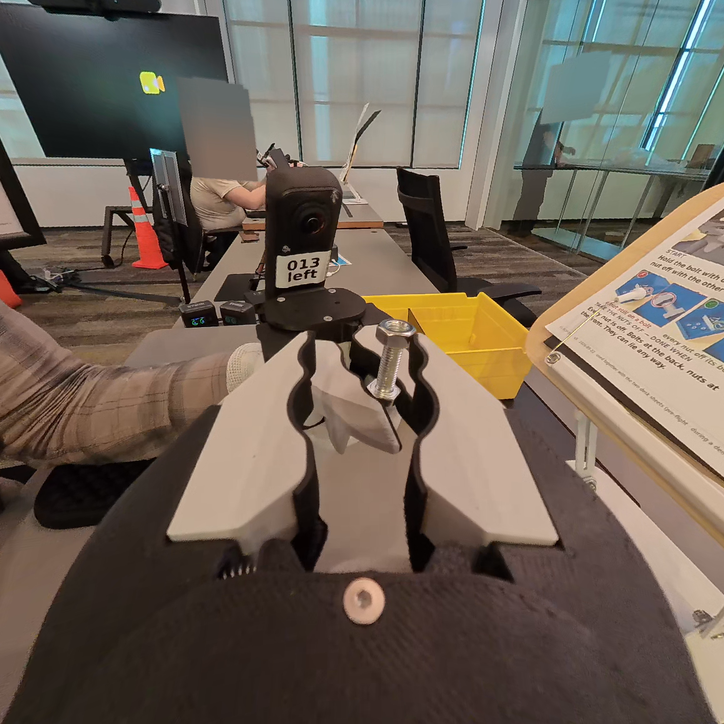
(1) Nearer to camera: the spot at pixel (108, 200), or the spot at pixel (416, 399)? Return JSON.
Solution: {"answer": "spot at pixel (416, 399)"}
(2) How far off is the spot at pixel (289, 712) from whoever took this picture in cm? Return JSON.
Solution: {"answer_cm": 4}
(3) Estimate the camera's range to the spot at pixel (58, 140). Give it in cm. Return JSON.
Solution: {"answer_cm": 300}
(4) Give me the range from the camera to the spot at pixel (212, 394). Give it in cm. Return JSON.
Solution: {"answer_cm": 32}
